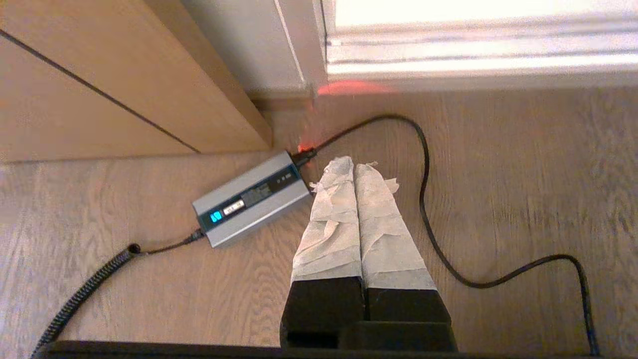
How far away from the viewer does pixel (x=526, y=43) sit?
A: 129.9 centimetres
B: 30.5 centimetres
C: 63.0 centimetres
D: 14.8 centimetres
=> C
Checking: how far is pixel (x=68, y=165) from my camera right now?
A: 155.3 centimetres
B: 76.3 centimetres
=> B
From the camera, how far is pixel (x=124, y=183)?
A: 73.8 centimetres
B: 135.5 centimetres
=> A
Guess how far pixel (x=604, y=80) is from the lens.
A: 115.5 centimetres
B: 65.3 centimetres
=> B
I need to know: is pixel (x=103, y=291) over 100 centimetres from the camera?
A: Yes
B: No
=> B
